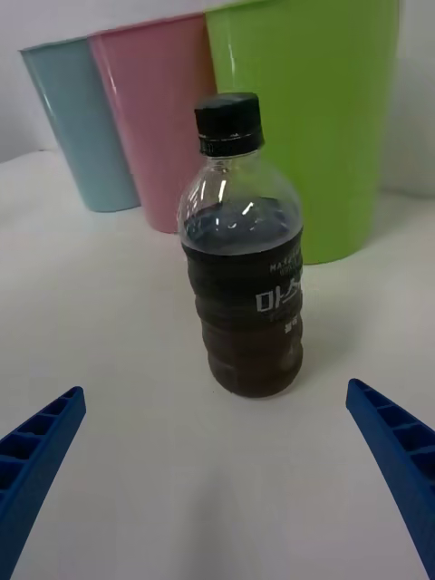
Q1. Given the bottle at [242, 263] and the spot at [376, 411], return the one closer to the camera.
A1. The spot at [376, 411]

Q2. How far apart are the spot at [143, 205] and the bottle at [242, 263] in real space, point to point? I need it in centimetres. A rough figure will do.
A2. About 33 cm

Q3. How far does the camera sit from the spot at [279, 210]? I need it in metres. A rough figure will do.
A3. About 0.18 m

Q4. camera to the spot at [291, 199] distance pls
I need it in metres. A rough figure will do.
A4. About 0.18 m

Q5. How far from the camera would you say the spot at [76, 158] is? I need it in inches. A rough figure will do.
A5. About 20 in

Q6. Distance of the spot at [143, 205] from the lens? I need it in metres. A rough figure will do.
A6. About 0.47 m

